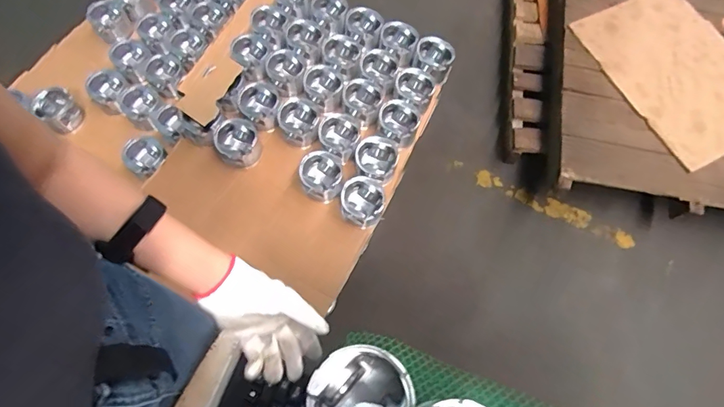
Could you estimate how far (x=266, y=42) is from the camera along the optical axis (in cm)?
132.0

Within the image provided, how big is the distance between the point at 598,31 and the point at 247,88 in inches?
47.94

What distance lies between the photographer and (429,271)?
1.42 meters

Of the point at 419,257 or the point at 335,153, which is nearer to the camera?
the point at 335,153

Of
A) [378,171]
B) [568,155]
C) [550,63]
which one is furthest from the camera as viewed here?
[550,63]

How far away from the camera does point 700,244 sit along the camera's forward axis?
1550 millimetres

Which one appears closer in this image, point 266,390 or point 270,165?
point 266,390

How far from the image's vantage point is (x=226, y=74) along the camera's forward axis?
50.56 inches

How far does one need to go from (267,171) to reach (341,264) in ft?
1.11

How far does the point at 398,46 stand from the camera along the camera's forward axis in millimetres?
1344

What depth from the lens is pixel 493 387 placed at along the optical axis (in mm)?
557

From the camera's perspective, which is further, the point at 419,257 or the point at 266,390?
the point at 419,257

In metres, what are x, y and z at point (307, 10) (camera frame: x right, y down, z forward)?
(-0.170, -0.609, 1.393)

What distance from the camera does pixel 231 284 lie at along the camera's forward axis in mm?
468

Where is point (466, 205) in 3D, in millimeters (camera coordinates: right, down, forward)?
(358, 6, 1524)

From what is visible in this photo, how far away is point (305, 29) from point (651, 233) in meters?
1.36

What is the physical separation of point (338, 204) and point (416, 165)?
46.2 cm

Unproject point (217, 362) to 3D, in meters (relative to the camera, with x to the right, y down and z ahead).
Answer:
(-0.210, 0.232, 0.645)

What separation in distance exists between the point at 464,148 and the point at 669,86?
684mm

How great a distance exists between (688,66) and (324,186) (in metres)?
1.36

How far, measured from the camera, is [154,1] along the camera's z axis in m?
1.50

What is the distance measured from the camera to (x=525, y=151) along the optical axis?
1.50 m

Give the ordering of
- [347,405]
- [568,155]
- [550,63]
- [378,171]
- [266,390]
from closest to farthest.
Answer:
1. [347,405]
2. [266,390]
3. [378,171]
4. [568,155]
5. [550,63]
